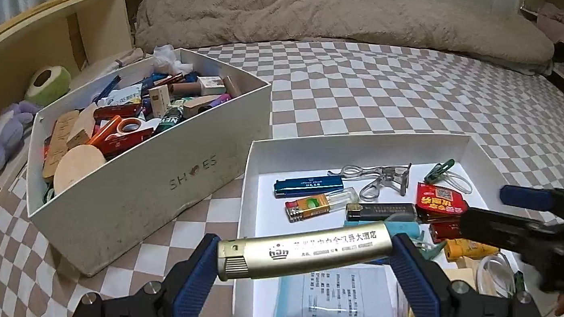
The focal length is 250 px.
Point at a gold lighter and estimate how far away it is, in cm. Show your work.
Location: (306, 251)
Edge pixels: (302, 233), (306, 273)
Apparent span = √((306 - 302)² + (273 - 233)²) = 40 px
Real span ≈ 1.8 cm
Depth = focal length × real span / apparent span = 250 × 1.8 / 40 = 11.2 cm
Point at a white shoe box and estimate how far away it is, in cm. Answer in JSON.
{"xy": [145, 185], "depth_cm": 20.5}
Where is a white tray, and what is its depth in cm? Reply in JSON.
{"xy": [358, 138], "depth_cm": 29.9}
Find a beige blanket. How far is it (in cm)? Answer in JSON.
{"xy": [326, 8], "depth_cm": 72.0}
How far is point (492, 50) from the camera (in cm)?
69.9
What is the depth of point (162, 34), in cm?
63.2
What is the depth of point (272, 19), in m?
0.703
